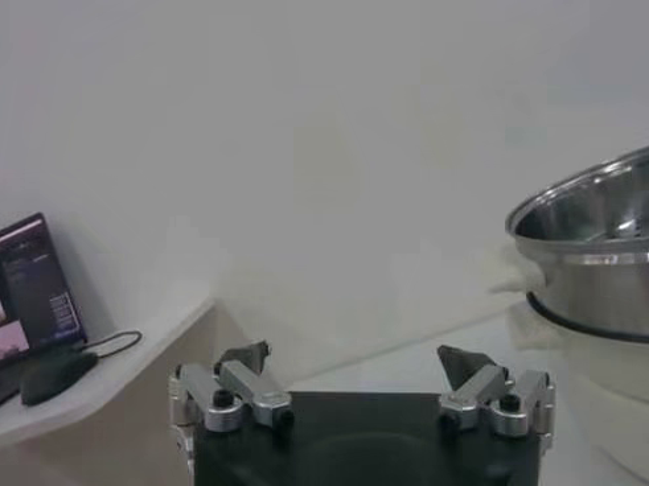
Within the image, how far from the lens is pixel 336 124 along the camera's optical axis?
2.310 ft

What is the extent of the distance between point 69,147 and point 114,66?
171 millimetres

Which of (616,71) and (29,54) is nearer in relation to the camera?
(616,71)

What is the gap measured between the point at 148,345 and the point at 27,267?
376 millimetres

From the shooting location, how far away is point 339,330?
77.4cm

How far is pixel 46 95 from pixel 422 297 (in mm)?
754

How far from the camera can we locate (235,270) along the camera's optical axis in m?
0.79

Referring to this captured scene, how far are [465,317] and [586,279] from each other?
1.448 feet

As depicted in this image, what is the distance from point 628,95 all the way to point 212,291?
2.418 feet

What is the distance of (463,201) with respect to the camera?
2.269ft

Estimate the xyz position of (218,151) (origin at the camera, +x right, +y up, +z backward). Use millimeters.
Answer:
(-180, 157, -749)

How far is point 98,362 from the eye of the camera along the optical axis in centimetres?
63.5

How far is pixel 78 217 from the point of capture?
823 mm

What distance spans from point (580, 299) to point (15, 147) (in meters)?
0.94

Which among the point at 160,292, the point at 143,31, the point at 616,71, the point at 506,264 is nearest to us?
the point at 506,264

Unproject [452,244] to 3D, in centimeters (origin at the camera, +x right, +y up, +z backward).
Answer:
(21.1, -0.3, -70.9)

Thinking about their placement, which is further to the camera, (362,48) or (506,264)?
(362,48)

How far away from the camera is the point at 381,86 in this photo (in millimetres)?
679

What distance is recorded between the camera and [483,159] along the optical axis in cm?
67.2

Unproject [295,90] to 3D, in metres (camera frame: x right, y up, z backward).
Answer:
(-0.047, 0.247, -0.705)

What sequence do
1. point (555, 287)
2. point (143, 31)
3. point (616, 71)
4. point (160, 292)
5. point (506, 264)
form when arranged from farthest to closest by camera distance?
point (160, 292), point (143, 31), point (616, 71), point (506, 264), point (555, 287)

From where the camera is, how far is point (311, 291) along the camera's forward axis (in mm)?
769
